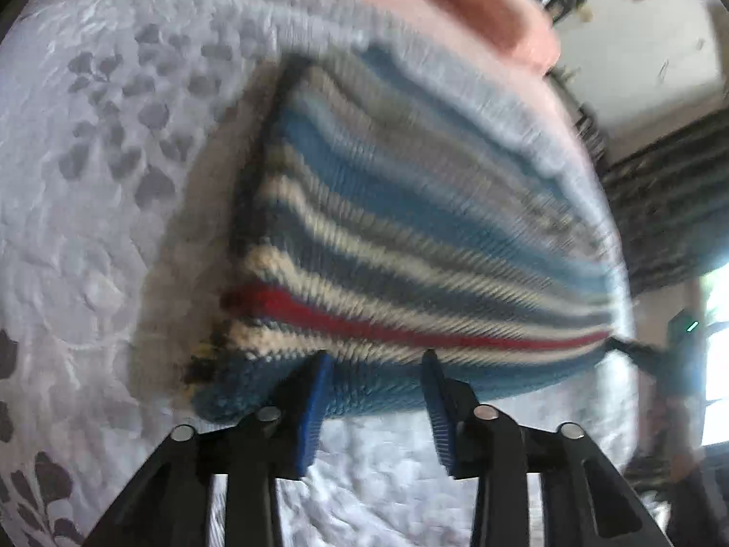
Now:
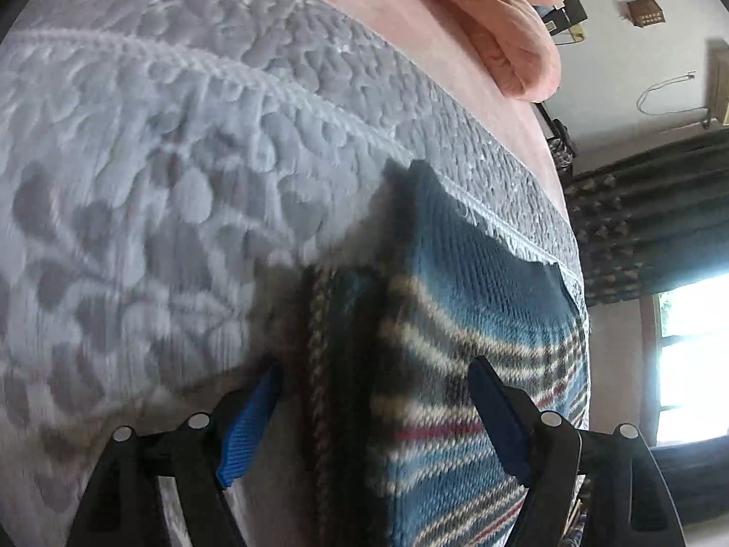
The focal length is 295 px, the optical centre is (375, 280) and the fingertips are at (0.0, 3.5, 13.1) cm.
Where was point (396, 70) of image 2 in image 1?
[371, 11]
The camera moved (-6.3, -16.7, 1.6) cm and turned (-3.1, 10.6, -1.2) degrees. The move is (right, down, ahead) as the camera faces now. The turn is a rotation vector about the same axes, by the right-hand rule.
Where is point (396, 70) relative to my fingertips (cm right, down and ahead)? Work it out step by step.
In image 1: (371, 11)
Lens distortion: too large to triangulate
Depth by eye ≈ 22.7 cm
Right of the camera ≈ 1.9 cm
Down from the camera ≈ -19.8 cm
From the fingertips = (right, down, depth) - fingertips = (1.9, -19.8, 22.7) - (0.0, 3.5, 13.1) = (1.9, -23.3, 9.6) cm
Is that point where the fingertips would close? no
